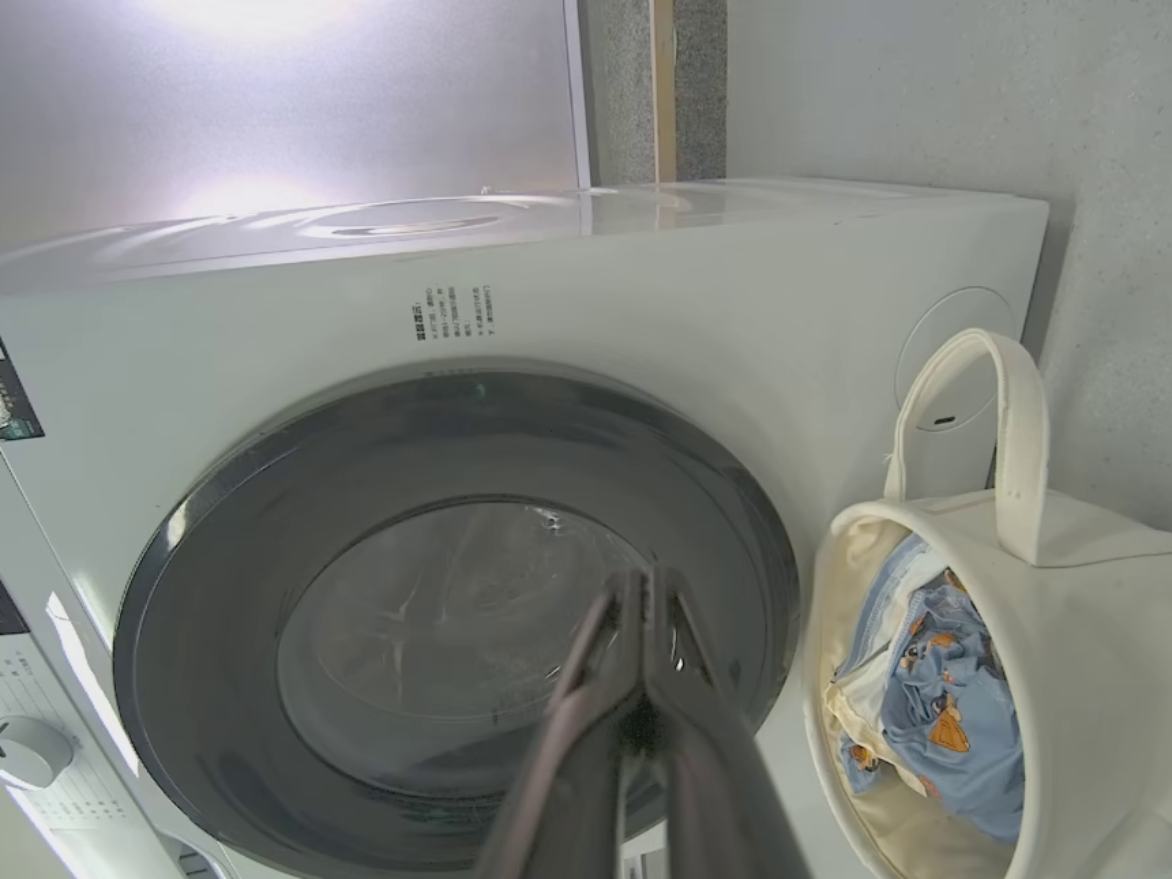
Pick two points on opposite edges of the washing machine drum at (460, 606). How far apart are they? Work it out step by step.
Actual size ≈ 45.2 cm
Edge pixels: (153, 775), (732, 457)
Apparent size = √((732 − 153)² + (775 − 457)²) = 661 px
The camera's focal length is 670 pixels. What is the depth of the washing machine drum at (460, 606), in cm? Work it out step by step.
Distance from the camera = focal length × actual size / apparent size = 670 × 45.2 / 661 = 45.8 cm
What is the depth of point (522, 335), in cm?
41.1
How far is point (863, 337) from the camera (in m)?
0.480
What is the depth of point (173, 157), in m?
0.983
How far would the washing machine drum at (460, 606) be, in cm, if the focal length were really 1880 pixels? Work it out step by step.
Distance from the camera = focal length × actual size / apparent size = 1880 × 45.2 / 661 = 128.6 cm
